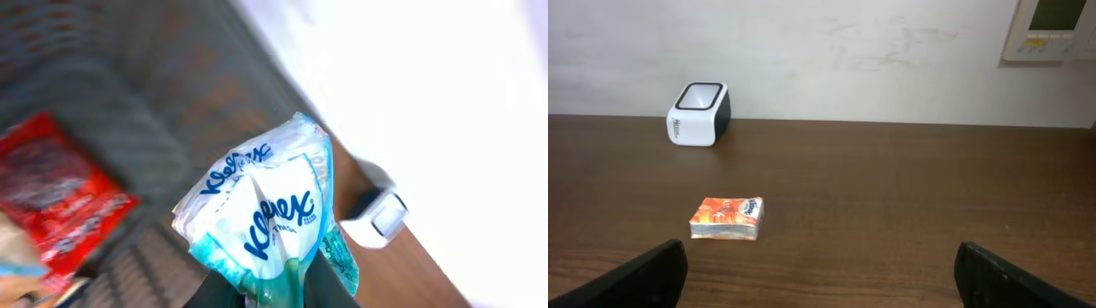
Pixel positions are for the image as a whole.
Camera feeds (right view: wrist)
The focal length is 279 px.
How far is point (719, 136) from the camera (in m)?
0.542
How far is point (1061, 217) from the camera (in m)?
0.358
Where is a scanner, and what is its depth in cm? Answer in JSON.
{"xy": [699, 113], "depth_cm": 49.2}
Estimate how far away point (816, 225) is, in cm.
34.5
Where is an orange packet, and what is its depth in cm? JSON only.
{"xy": [726, 217], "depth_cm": 31.0}
